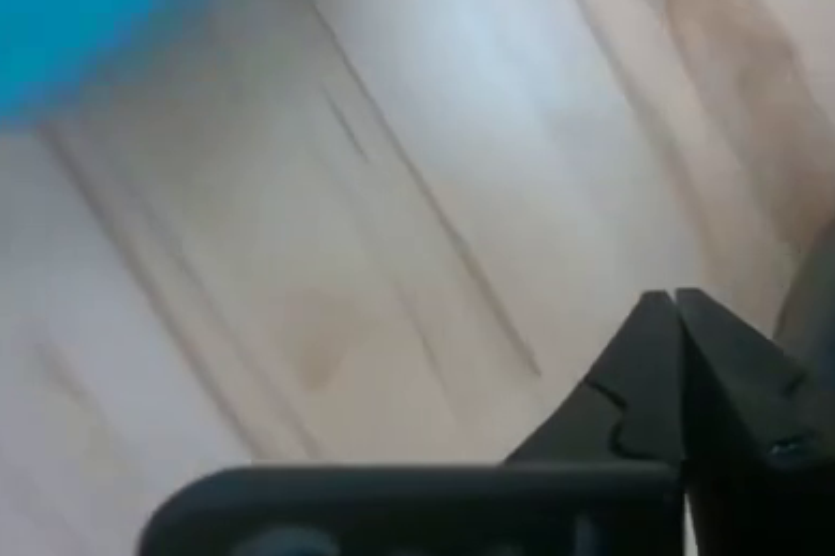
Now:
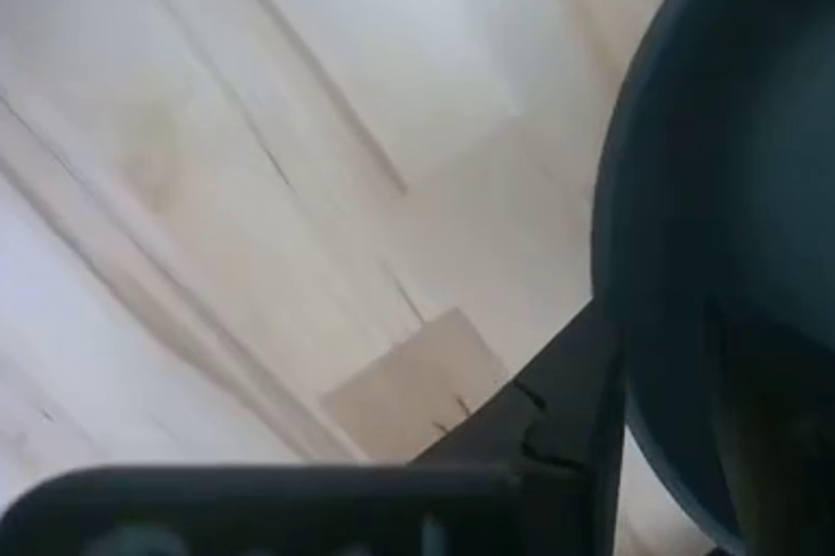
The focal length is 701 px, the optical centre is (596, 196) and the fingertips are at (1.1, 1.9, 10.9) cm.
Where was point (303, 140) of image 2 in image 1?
[454, 330]
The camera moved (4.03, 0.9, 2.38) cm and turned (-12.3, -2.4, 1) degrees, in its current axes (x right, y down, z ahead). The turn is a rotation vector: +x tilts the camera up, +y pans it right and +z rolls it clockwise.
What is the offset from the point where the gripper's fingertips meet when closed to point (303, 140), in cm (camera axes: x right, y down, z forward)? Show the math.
Match in image 1: (454, 330)
Lens distortion: small
With the camera's turn undone = (454, 330) rotated by (12.3, 2.4, -1) degrees = (488, 180)
Shift in x = 488 − 303 = 185 px
Pixels from centre = 488 − 596 = -108 px
Depth = (focal length × move right − pixels from centre × move ahead) ÷ shift = (701 × 4.03 − (-108) × 2.38) ÷ 185 = (2825.03 − (-257.04)) ÷ 185 = 3082.07 ÷ 185 = 16.7 cm
Right of the camera = (x − centre x) × depth ÷ focal length = (303 − 596) × 16.7 ÷ 701 = -7.0 cm
Down from the camera = (y − centre y) × depth ÷ focal length = (140 − 196) × 16.7 ÷ 701 = -1.3 cm
Offset = (right, down, depth) − fingertips = (-7.0, -1.3, 16.7) − (1.1, 1.9, 10.9) = (-8.1, -3.2, 5.8) cm
Would the fingertips close on that exact spot? no
